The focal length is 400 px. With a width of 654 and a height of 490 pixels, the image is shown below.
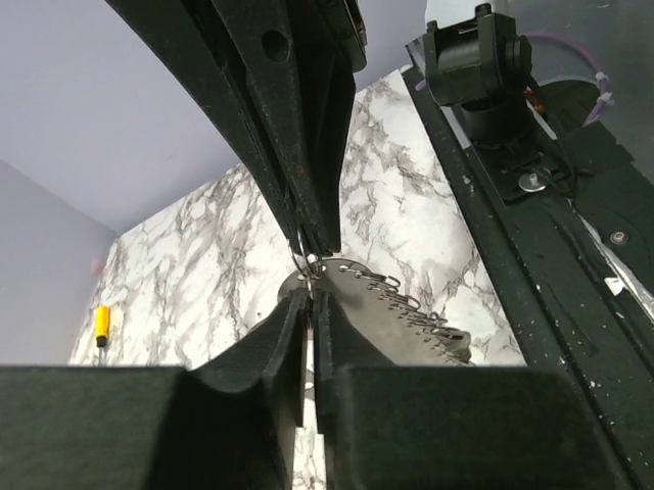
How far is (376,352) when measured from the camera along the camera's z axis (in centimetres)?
8.8

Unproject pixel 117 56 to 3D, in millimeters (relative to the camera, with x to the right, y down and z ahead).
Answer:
(-346, -314, 643)

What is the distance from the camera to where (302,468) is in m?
0.368

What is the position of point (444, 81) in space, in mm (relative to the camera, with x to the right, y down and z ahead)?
(107, -158, 374)

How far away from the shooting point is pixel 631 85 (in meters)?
0.405

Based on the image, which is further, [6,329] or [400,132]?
[6,329]

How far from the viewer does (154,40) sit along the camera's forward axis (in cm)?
11.7

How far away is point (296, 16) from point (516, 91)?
31.7 cm

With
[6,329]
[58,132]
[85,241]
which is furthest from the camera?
[85,241]

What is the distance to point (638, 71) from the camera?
0.409 metres

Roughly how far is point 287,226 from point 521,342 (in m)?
0.262

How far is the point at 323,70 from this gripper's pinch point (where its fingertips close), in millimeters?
89

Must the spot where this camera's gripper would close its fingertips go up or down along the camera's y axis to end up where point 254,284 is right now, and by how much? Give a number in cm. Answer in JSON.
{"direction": "down", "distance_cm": 2.8}

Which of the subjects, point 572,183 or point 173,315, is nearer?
point 572,183

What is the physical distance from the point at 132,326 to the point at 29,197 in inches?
14.40

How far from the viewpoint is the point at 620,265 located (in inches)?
12.54

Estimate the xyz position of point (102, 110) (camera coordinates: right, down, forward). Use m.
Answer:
(-0.406, -0.249, 0.708)

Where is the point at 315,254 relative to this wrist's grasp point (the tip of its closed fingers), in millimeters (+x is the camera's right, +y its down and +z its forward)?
(1, -17, 16)

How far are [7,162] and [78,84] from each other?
0.245m

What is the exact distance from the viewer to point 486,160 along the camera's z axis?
1.461ft

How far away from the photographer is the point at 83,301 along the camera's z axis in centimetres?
78.9

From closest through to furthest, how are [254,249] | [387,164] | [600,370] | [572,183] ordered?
[600,370] → [572,183] → [387,164] → [254,249]

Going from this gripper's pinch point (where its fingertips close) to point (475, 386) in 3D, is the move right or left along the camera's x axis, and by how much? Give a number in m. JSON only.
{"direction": "right", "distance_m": 0.019}

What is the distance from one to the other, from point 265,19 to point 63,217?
0.893 meters

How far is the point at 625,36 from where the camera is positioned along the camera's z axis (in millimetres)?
443

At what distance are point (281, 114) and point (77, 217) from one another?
0.895 m
